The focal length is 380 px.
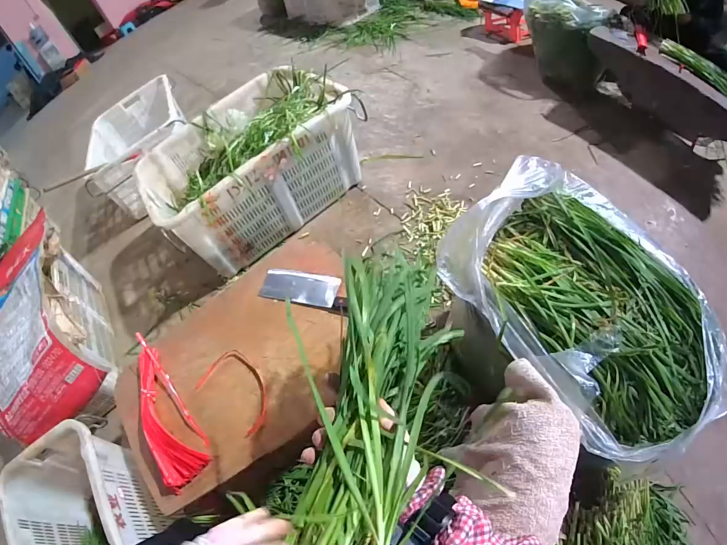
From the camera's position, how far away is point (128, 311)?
4.134ft

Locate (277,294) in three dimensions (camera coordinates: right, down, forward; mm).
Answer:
(-178, 45, 774)

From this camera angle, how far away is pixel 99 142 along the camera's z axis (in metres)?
1.420

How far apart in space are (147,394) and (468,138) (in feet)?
4.412

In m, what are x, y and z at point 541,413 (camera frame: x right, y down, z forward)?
(0.231, 0.172, 0.421)

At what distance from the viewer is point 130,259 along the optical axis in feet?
4.544

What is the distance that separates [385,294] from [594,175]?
1122 millimetres

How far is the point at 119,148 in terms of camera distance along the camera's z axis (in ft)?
5.228

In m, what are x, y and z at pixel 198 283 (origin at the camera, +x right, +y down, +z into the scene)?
(-0.573, 0.034, 1.235)

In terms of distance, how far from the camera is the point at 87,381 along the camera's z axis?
30.85 inches

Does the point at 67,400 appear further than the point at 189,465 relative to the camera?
Yes

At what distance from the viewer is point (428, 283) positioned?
1.704ft

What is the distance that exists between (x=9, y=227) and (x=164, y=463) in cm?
137.6

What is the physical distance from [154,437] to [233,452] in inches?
6.64

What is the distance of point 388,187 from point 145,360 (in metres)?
0.927

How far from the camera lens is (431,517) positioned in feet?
1.096

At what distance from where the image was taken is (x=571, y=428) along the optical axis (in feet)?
1.315

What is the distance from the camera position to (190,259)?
1278 millimetres

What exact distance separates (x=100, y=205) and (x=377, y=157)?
4.640 feet
